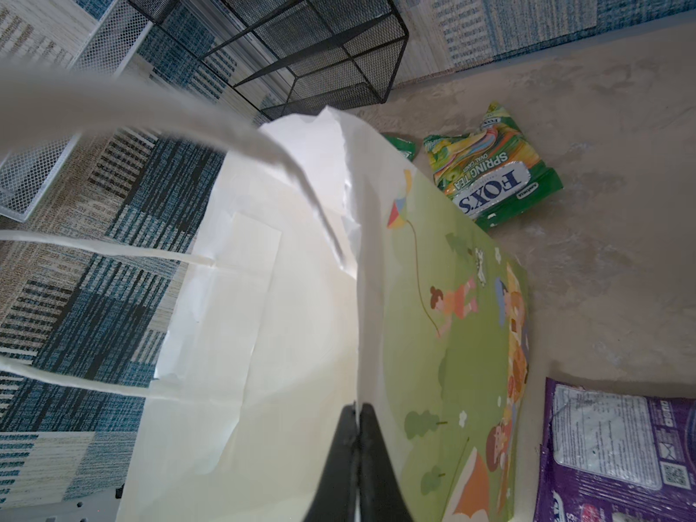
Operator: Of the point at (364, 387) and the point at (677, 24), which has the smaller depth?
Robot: the point at (364, 387)
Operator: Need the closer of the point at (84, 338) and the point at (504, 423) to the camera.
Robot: the point at (504, 423)
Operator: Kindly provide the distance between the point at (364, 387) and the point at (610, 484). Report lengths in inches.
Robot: about 9.4 inches
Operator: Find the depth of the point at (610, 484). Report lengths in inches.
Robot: about 8.0 inches
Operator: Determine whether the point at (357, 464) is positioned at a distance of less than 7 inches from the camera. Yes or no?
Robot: yes
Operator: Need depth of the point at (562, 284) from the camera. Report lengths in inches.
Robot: about 11.3 inches
